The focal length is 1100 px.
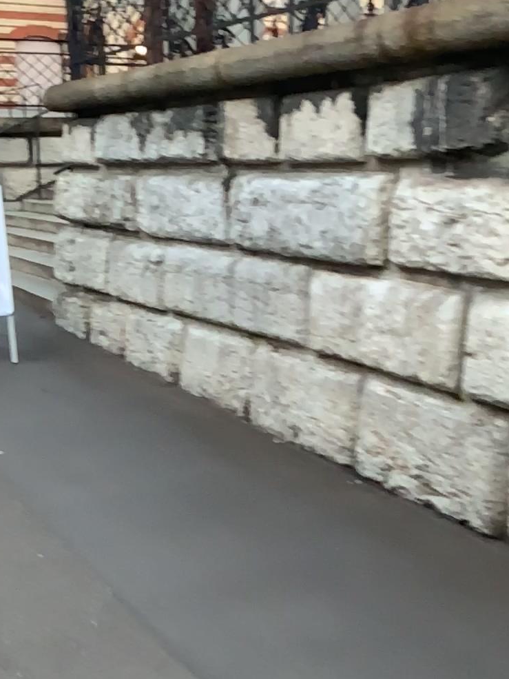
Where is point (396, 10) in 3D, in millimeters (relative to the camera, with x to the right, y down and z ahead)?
(571, -1330, 4343)

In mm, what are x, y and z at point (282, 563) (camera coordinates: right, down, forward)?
(99, 768, 3818)

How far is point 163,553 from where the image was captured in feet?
12.9

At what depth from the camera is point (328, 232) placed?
16.0 ft

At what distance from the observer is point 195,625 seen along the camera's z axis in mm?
3369

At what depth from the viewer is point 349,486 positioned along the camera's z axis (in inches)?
184

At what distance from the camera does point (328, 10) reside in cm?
483

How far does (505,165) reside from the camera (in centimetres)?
383

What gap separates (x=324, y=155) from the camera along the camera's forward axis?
16.1 ft

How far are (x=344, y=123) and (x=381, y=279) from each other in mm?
749

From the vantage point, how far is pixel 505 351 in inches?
151

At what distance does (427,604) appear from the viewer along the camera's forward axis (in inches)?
137

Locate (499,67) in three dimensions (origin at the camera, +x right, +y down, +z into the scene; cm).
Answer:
(88, -98, 385)
